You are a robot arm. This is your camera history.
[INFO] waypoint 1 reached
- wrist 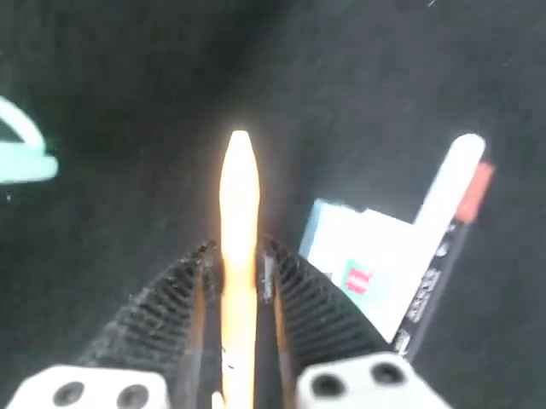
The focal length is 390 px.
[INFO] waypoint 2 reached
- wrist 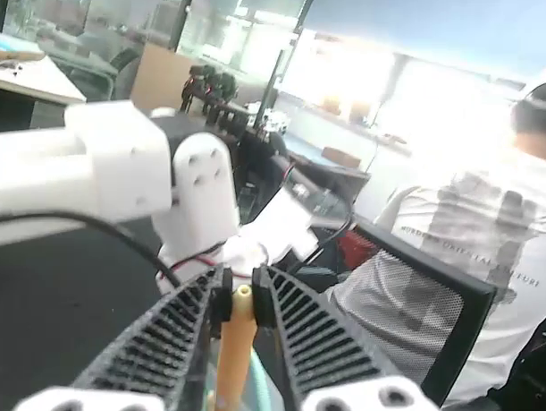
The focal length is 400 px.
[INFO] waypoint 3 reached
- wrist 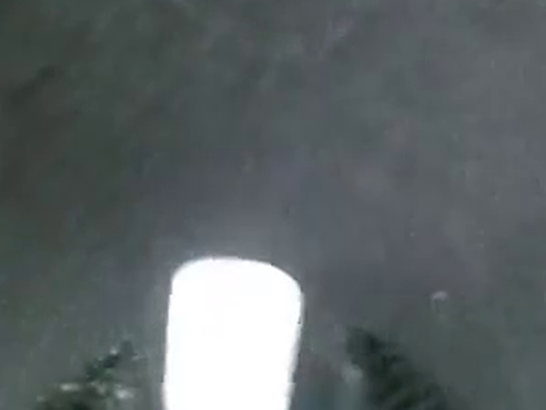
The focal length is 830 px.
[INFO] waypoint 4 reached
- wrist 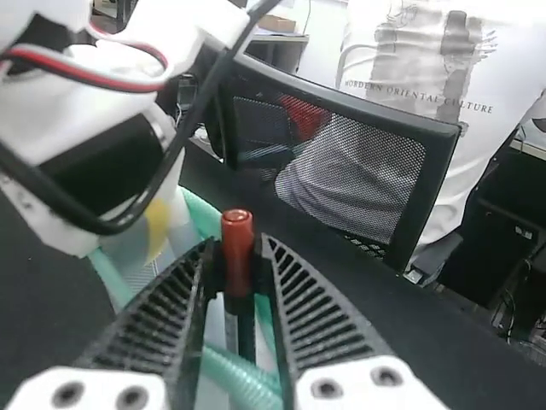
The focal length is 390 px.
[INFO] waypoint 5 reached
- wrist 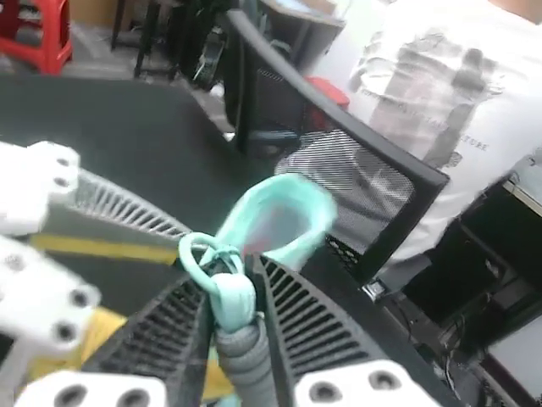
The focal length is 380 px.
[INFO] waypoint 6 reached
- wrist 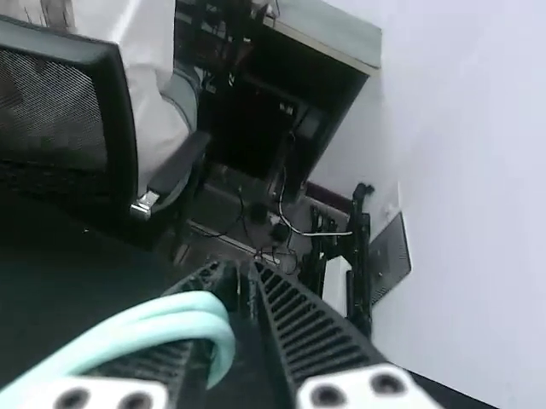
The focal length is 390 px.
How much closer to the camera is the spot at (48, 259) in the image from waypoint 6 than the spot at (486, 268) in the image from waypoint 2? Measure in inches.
14.8 inches.
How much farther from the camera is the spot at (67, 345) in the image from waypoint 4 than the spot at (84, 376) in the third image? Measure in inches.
6.5 inches.
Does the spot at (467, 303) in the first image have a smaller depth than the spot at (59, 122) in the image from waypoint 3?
No.
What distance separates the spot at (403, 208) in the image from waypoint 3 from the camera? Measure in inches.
5.5 inches.
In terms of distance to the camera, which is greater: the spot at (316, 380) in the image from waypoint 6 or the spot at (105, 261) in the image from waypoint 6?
The spot at (105, 261) in the image from waypoint 6.
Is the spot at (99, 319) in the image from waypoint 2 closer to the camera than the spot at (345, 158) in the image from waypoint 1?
No.
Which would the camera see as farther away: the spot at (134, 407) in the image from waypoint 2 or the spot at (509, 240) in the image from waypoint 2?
The spot at (509, 240) in the image from waypoint 2.
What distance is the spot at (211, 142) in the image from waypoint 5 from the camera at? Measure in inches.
25.5 inches.
